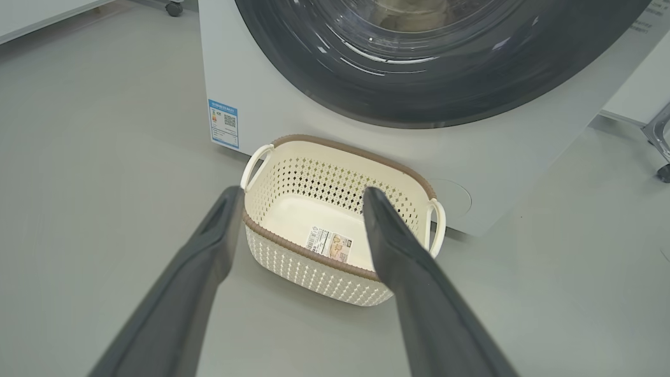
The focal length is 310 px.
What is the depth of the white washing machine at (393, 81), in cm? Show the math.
Real size ≈ 59.2 cm
Endpoints: (206, 81), (623, 81)
Size in the image = 623 - 206 = 417 px
Depth = focal length * real size / size in the image = 310 * 59.2 / 417 = 44.0 cm
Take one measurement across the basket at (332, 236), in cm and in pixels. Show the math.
Real size ≈ 24.1 cm
Endpoints: (314, 290), (362, 150)
Size in the image = sqrt((362 - 314)^2 + (290 - 150)^2) = 148 px
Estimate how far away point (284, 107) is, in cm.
54.3
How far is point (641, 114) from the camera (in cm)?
91.8
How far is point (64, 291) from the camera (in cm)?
44.6
